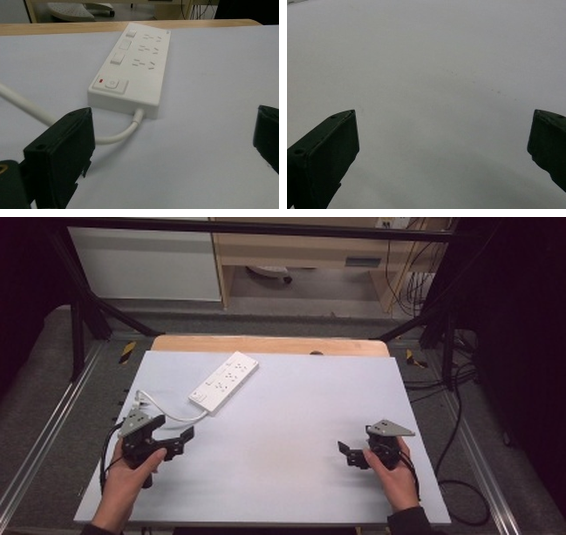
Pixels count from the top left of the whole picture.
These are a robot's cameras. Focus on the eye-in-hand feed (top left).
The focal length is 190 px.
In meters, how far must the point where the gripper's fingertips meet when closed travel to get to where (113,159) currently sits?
0.105

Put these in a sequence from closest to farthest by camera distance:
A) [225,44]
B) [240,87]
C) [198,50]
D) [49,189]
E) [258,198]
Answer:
[49,189], [258,198], [240,87], [198,50], [225,44]

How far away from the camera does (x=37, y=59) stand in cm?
29.6

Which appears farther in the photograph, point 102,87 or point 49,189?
point 102,87

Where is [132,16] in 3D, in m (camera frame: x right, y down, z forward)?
(-0.078, -0.962, 2.085)

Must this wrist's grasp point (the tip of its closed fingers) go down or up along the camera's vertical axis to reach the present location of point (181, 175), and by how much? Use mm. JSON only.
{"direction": "down", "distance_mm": 64}

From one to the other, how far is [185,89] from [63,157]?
0.785ft

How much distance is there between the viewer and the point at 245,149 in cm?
21.7

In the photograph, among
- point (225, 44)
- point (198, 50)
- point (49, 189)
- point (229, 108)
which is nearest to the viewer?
point (49, 189)

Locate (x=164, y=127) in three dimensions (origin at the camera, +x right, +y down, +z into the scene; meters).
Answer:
(0.031, 0.028, 0.229)

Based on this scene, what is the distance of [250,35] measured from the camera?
1.558 ft

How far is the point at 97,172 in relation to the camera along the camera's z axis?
184 mm

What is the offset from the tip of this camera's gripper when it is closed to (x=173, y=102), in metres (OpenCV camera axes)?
(0.029, -0.011, 0.150)

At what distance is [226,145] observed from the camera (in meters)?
0.218

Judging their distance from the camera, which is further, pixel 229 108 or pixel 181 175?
pixel 229 108

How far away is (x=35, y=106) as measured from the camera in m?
0.130

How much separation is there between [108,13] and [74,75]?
201.8cm

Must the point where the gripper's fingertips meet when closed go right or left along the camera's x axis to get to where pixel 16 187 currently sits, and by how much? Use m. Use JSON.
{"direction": "left", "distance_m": 0.052}

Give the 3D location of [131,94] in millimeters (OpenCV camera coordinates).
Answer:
(-9, -12, 226)

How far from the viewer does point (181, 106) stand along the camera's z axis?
0.257 meters

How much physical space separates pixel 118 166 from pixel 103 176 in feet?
0.054

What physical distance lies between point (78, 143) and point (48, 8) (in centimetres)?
206.4

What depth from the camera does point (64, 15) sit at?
65.48 inches

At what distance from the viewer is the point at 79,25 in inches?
17.40

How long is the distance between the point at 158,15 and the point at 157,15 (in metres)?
0.037

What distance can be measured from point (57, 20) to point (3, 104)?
6.039 ft

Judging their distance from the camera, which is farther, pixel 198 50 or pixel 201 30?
pixel 201 30
